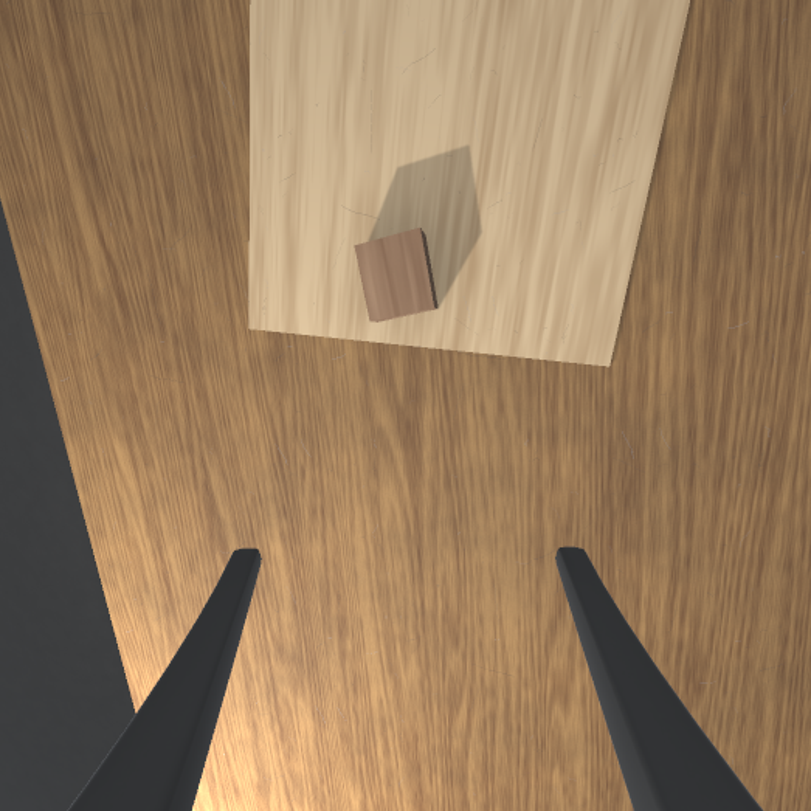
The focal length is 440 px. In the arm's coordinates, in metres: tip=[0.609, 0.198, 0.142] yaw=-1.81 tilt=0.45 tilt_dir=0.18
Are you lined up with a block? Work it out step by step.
Block: pixel (396, 275)
Going straight down, the gripper lands at: (459, 412)
Error right in the image ≈ -0.035 m
Error up in the image ≈ 0.081 m
Image right, in the arm's axes = (cos(yaw), sin(yaw)) = (cos(-1.81), sin(-1.81)) = (-0.237, -0.972)
Image up, in the arm's axes = (-sin(yaw), cos(yaw)) = (0.972, -0.237)
Move = error right · image right + error up · image up = -0.035 · (-0.237, -0.972) + 0.081 · (0.972, -0.237) = (0.087, 0.015) m
Target = tip + move = (0.609, 0.198) + (0.087, 0.015) = (0.696, 0.213) m
Length of the move = √(0.087² + 0.015²) = 0.088 m
Lined up (within 0.02 m)? 0.088 ≥ 0.02, so no
